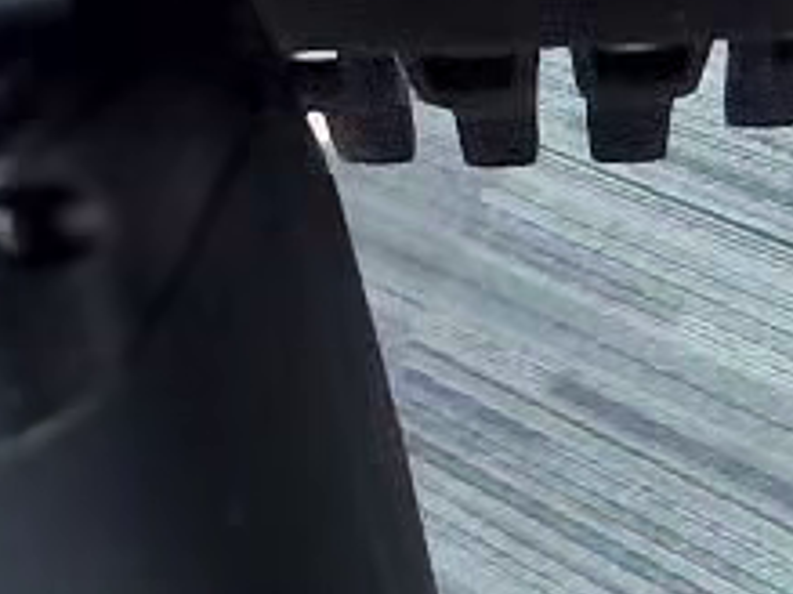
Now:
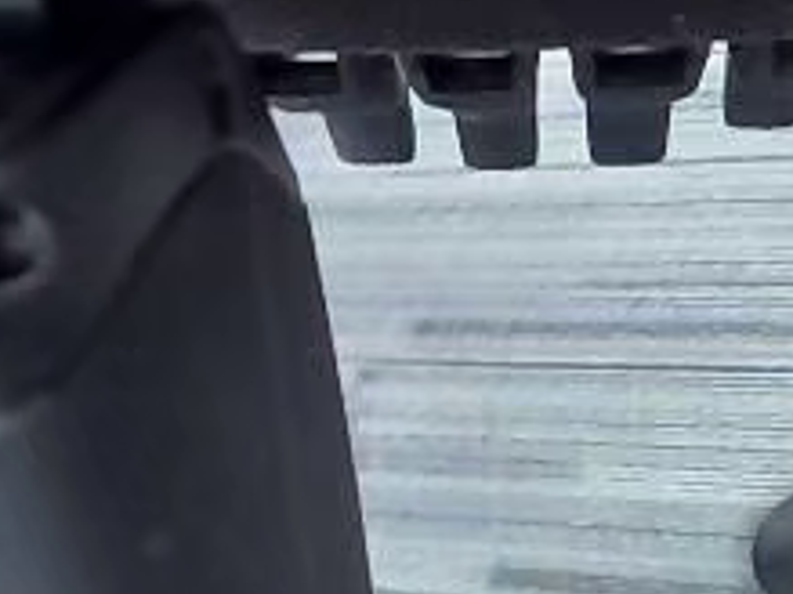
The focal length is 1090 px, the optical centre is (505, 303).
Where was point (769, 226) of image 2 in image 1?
out of view
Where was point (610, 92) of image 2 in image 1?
on the gripper
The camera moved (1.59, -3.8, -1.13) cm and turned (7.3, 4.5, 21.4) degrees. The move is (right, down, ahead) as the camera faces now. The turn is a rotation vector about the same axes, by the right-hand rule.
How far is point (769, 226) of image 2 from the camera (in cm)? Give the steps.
Match in image 1: out of view, so can't triangulate
Depth by eye ≈ 61.7 cm
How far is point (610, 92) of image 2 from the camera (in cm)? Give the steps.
Match in image 1: it moves with the camera, so can't triangulate
Depth by eye ≈ 11.1 cm
